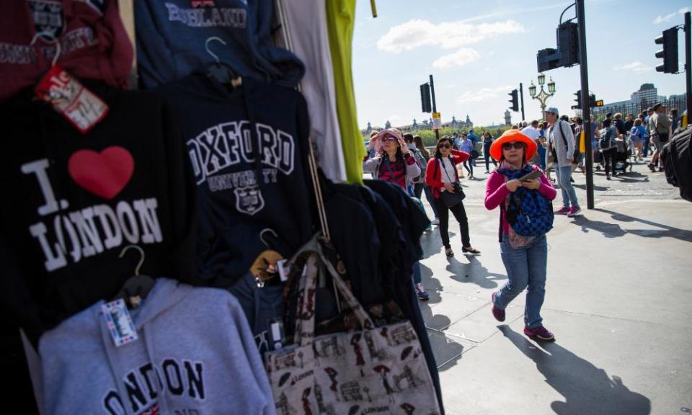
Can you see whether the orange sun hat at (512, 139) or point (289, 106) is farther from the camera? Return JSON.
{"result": "orange sun hat at (512, 139)"}
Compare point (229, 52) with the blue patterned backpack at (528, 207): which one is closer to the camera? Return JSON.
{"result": "point (229, 52)"}
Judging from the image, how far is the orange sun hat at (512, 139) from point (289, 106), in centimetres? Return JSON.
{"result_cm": 239}
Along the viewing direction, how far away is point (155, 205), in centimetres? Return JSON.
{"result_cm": 218}
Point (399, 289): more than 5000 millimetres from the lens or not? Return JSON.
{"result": false}
